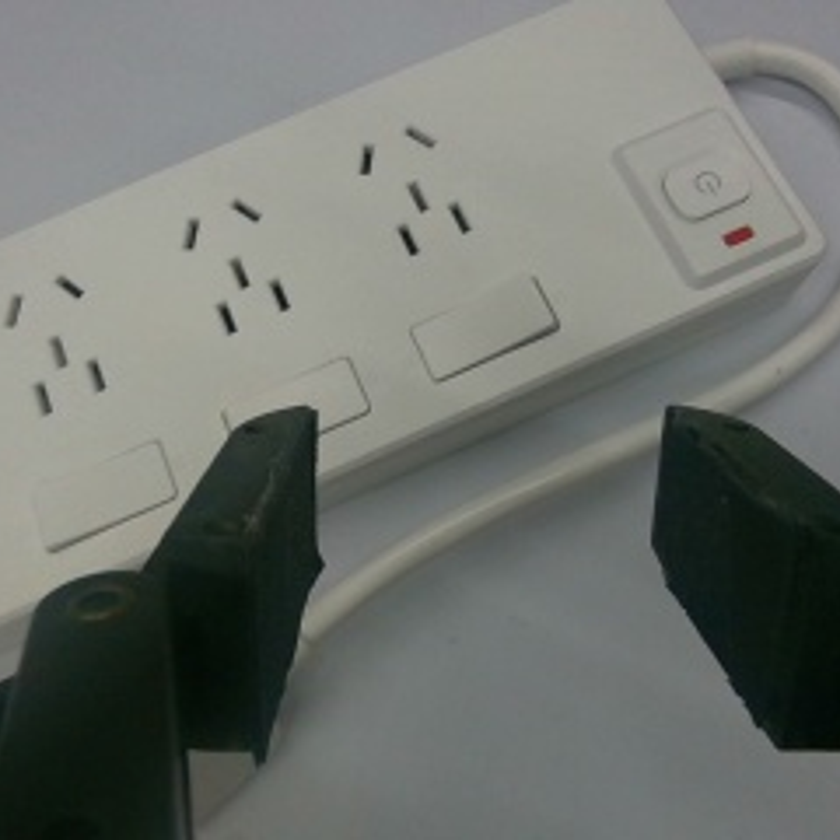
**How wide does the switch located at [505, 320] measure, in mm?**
I'd put it at 14 millimeters.

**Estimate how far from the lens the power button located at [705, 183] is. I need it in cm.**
Estimated at 16.5 centimeters.

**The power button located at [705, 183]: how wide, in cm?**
The power button located at [705, 183]: about 1.8 centimeters.

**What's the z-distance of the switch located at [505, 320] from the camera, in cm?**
That's 16.2 centimeters.

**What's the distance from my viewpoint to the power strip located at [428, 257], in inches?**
The camera is 6.6 inches from the power strip located at [428, 257].

